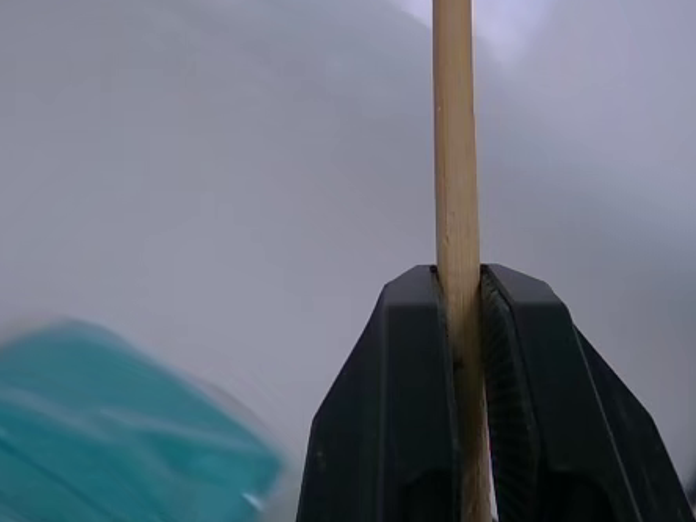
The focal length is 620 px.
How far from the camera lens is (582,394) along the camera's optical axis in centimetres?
6.6

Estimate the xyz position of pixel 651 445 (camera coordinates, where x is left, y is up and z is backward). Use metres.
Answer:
(-0.031, -0.019, -0.062)

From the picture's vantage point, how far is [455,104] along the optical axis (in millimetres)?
98

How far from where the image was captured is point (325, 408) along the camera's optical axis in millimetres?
70

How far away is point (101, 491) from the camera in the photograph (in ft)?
1.323

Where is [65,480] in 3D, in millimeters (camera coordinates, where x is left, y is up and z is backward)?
(175, -136, -402)

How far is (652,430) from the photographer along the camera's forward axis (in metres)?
0.063

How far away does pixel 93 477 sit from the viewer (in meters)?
0.405

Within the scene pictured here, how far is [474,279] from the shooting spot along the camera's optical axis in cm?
9.2

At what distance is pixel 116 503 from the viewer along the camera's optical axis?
1.321 ft

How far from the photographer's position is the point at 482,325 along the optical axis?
0.292 feet

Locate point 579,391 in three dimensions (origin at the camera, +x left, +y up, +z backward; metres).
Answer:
(-0.025, -0.014, -0.066)

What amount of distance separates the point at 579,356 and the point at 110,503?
0.401m
